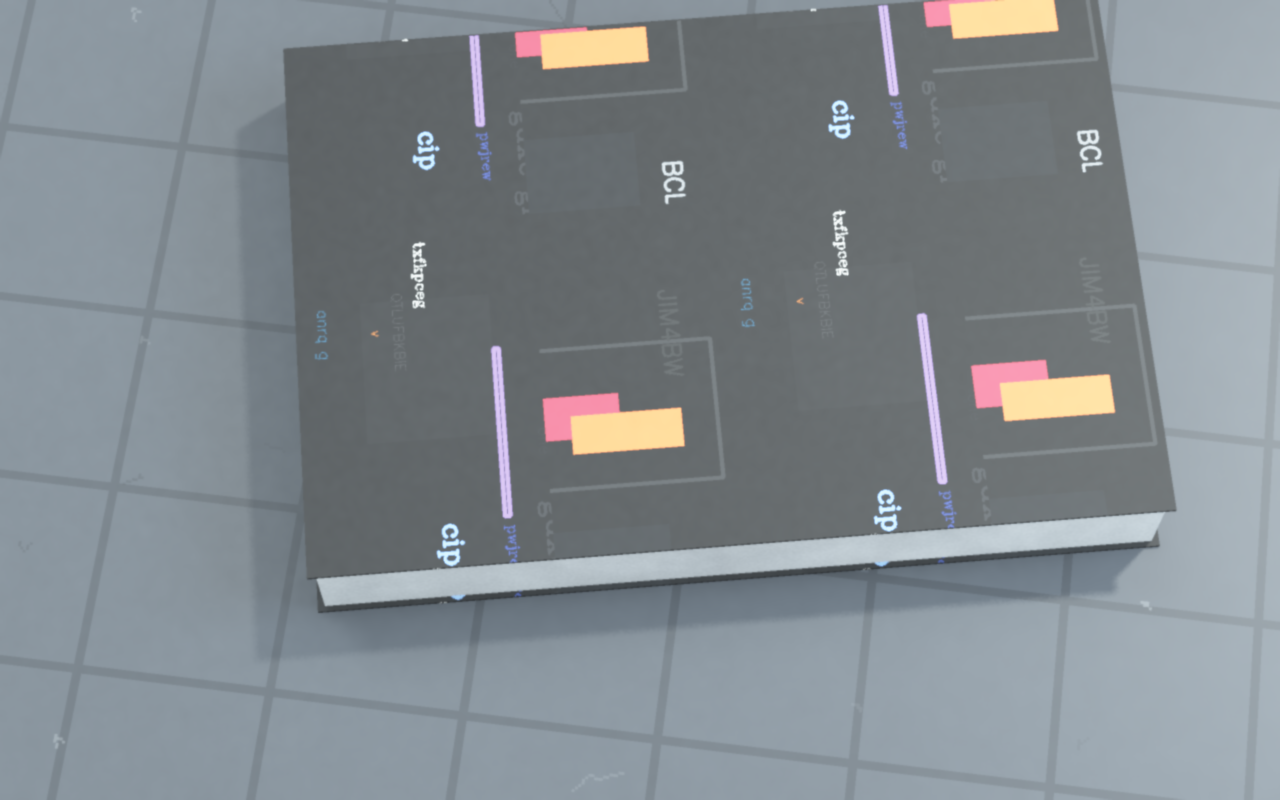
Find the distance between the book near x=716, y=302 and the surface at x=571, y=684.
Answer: around 10.6 cm
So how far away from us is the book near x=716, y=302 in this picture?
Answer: around 80.8 cm
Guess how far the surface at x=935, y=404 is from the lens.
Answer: around 79.8 cm
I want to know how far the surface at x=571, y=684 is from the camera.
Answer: around 80.1 cm
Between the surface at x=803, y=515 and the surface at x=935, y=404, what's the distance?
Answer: around 4.6 cm
